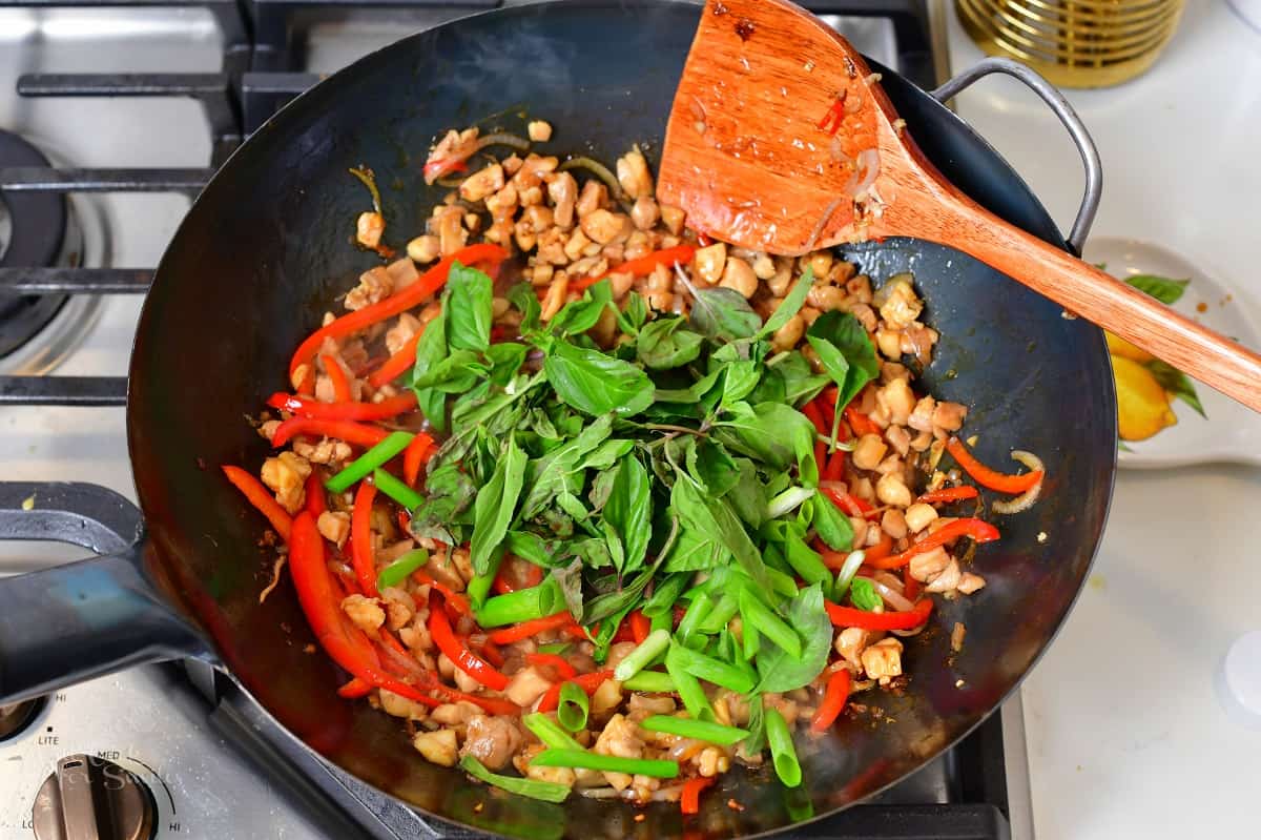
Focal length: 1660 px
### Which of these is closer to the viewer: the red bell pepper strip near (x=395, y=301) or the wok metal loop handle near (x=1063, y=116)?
the wok metal loop handle

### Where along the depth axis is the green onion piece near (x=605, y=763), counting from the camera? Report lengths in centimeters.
58.7 cm

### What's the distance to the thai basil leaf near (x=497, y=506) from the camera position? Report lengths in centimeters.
62.1 cm

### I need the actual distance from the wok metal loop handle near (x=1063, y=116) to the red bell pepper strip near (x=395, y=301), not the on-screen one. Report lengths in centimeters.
27.0 cm

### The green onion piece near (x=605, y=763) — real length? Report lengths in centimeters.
5.1 cm

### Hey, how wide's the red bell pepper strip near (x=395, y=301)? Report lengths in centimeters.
0.7 cm

